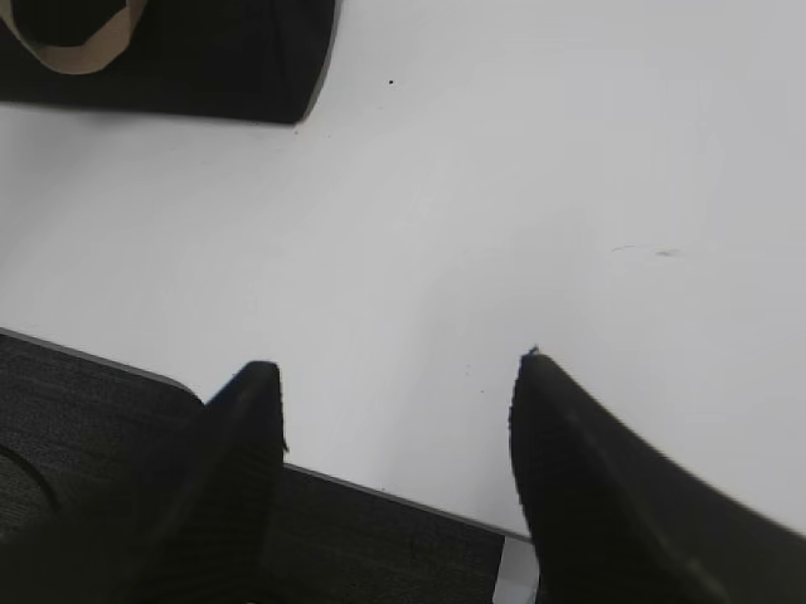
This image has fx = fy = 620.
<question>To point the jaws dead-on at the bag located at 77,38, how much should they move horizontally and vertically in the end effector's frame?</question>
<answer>Left by 7 inches, up by 2 inches.</answer>
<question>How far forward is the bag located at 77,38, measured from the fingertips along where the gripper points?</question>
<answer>12 inches.</answer>
